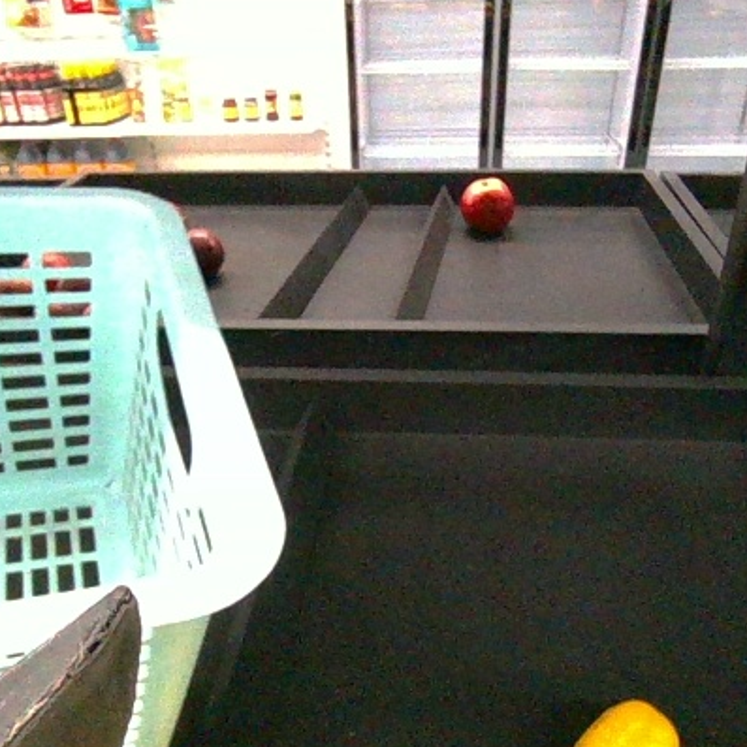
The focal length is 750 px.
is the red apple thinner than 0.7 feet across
Yes
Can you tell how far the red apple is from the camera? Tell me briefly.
Looks like 4 feet.
